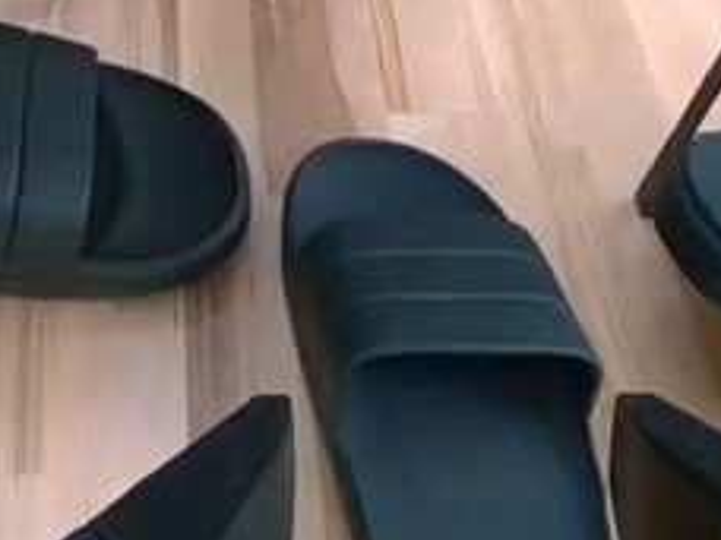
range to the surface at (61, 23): 45.3 centimetres
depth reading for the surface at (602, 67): 49.2 centimetres
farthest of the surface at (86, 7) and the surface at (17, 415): The surface at (86, 7)
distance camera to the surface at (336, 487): 35.3 centimetres
